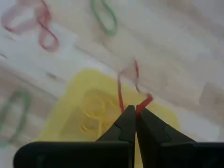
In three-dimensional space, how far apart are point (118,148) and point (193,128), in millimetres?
237 mm

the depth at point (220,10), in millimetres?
273 mm

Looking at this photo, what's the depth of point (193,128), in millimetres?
229 mm

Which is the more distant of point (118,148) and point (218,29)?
Point (218,29)

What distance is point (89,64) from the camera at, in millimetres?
234 mm

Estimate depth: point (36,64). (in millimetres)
227 mm

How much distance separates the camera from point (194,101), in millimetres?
237 mm

